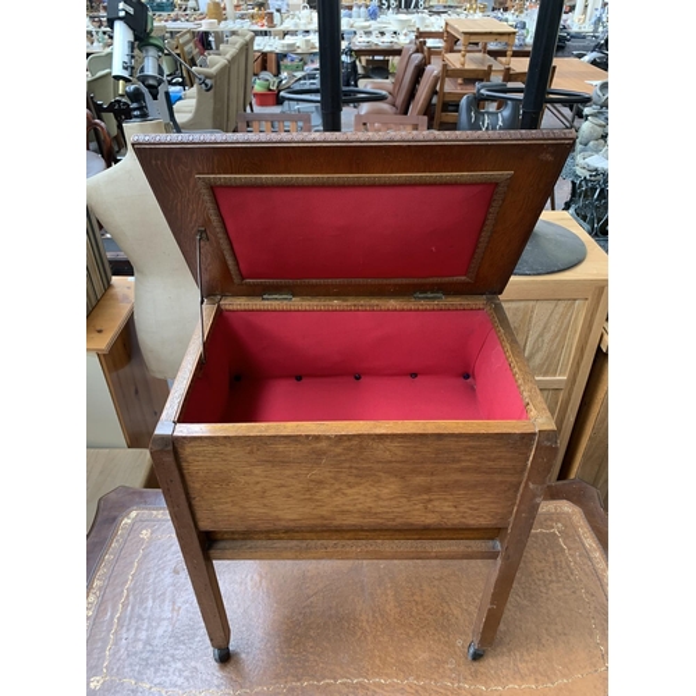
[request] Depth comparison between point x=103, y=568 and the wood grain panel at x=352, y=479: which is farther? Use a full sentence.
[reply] Depth comparison of point x=103, y=568 and the wood grain panel at x=352, y=479: the farther is point x=103, y=568.
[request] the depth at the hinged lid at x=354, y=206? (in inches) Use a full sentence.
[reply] The z-distance from the camera to the hinged lid at x=354, y=206 is 35.0 in.
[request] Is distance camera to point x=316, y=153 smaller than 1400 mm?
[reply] yes
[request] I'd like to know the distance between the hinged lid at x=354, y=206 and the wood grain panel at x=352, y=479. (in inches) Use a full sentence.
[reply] The direct distance between the hinged lid at x=354, y=206 and the wood grain panel at x=352, y=479 works out to 12.3 in.
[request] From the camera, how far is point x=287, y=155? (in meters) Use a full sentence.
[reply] Measured from the camera, point x=287, y=155 is 0.824 m away.
